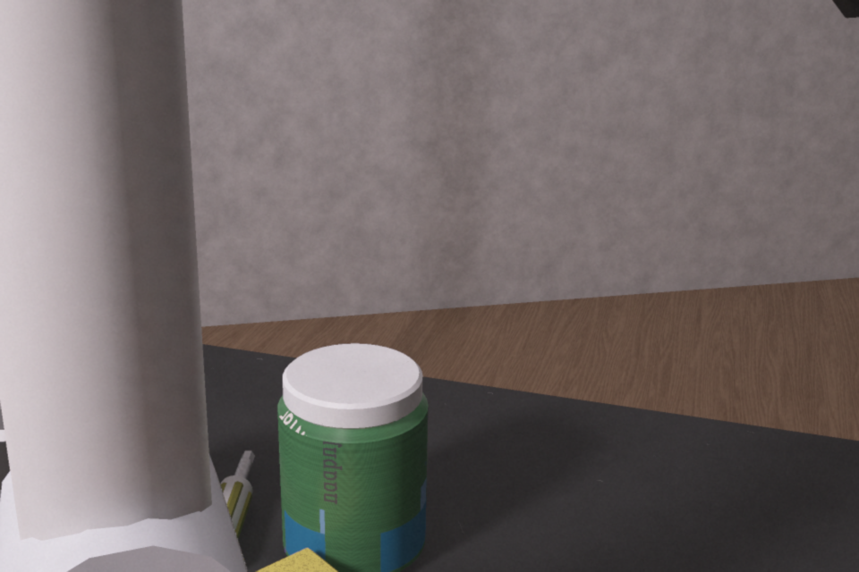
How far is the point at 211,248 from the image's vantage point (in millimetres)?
2996

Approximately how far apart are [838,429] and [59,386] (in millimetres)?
2573

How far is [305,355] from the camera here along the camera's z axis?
0.59 meters

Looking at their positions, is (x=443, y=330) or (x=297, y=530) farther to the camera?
(x=443, y=330)

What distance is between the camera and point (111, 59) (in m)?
0.26

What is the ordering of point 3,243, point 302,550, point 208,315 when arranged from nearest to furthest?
point 3,243 < point 302,550 < point 208,315

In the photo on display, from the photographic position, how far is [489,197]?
3.13 m

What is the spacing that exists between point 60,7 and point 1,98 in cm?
2.8

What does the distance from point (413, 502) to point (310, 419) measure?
0.08 m

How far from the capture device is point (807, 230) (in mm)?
3423

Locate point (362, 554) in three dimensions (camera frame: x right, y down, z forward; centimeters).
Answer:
(-3.6, 14.4, 56.9)

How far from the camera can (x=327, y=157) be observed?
2973 mm

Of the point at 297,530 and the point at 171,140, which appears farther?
the point at 297,530

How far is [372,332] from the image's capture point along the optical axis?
305.9cm

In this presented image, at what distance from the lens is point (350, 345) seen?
603mm

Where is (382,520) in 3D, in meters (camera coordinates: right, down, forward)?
(-0.025, 0.125, 0.564)

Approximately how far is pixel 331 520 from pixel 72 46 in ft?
1.18

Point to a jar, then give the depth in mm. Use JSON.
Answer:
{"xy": [354, 458], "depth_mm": 545}
